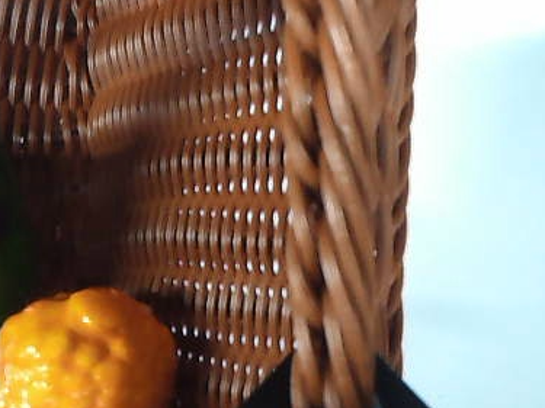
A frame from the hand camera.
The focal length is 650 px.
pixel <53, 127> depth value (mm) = 256
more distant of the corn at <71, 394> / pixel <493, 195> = pixel <493, 195>
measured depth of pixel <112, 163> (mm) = 243
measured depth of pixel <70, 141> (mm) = 257
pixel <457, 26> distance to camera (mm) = 454
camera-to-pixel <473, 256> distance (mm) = 369
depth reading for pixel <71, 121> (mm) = 257
